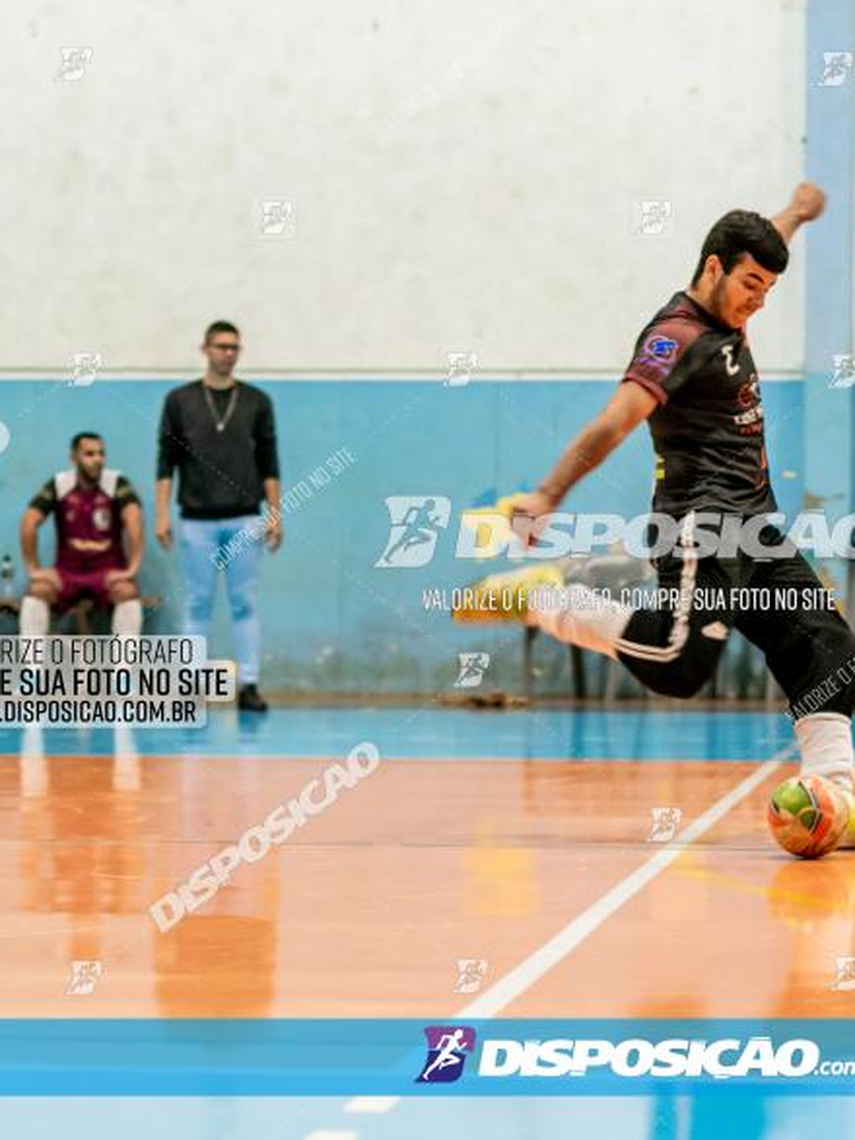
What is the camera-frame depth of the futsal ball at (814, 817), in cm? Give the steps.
Edge pixels: (766, 817), (850, 817)
Real size across the view ≈ 29.8 cm
Size in the image = 850 - 766 = 84 px
Focal length ≈ 2180 px
Distance = focal length * real size / size in the image = 2180 * 29.8 / 84 = 773.4 cm
